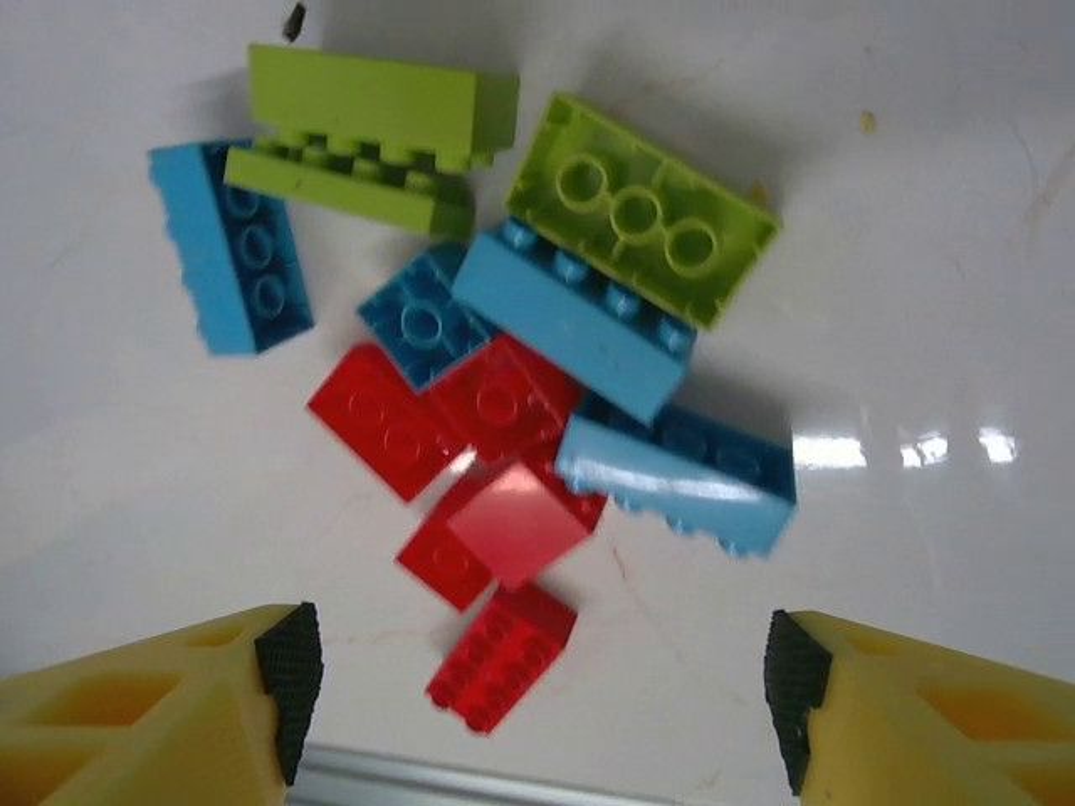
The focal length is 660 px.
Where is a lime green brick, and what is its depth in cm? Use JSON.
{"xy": [607, 193], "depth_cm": 16.4}
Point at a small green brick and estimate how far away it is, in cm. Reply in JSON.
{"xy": [405, 197], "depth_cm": 17.0}
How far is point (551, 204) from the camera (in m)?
0.17
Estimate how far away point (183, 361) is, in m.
0.26
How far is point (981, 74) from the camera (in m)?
0.15
